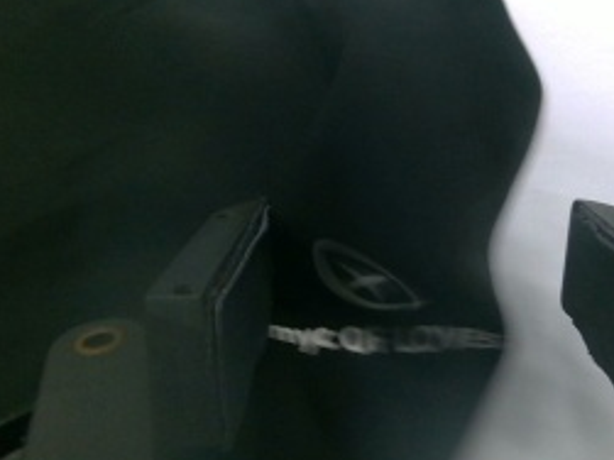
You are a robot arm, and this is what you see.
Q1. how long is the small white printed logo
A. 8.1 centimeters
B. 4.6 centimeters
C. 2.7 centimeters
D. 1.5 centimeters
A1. C

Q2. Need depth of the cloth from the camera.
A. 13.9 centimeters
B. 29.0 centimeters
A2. A

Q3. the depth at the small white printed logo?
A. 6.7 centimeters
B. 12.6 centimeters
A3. B

